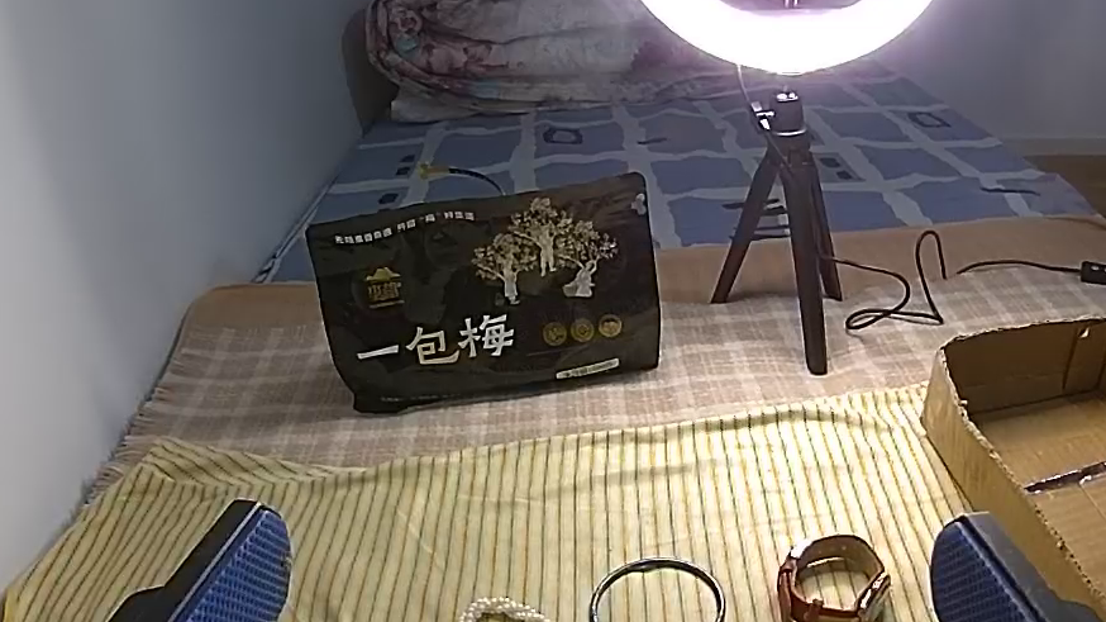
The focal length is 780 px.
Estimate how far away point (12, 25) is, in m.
0.406
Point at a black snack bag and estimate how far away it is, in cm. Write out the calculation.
Position in the image: (494, 298)
Opposite edges: (322, 322), (656, 267)
Size in pixels = √((656 − 322)² + (322 − 267)²) = 338 px
Real size ≈ 24.0 cm
Depth = focal length × real size ÷ size in pixels = 780 × 24.0 ÷ 338 = 55.4 cm
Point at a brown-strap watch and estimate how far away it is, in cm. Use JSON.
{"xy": [835, 589], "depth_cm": 38.3}
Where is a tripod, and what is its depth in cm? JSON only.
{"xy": [789, 189], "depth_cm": 56.4}
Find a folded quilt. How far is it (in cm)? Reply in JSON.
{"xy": [525, 19], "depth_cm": 122.9}
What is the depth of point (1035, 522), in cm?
33.2
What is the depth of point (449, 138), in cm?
119.4
